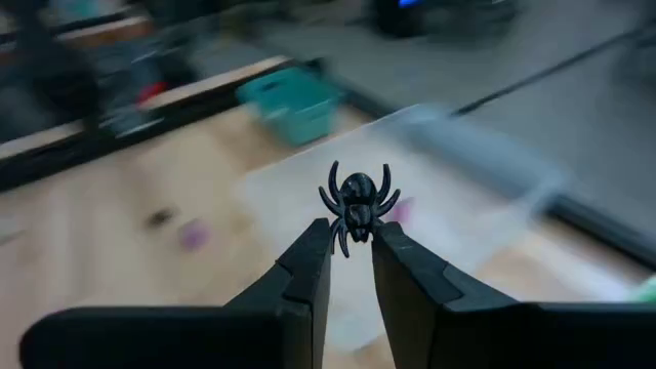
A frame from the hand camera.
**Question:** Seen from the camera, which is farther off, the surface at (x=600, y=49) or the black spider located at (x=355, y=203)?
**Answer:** surface at (x=600, y=49)

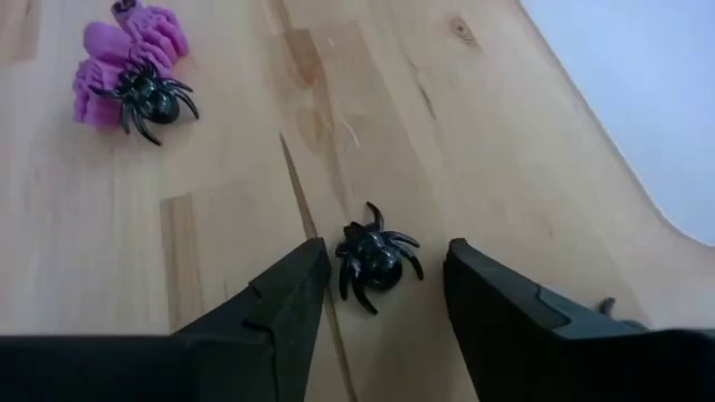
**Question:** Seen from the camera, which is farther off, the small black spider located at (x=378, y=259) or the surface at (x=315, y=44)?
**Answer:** surface at (x=315, y=44)

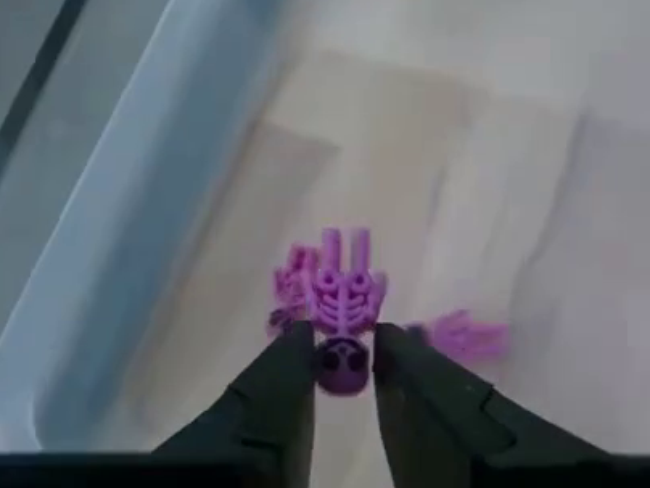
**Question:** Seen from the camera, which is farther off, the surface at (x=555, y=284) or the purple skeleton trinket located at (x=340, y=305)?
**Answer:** surface at (x=555, y=284)

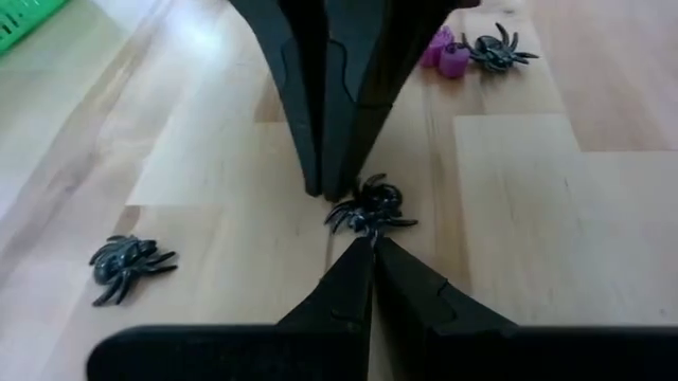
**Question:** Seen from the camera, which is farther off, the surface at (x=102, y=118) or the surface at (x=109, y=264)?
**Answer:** surface at (x=102, y=118)

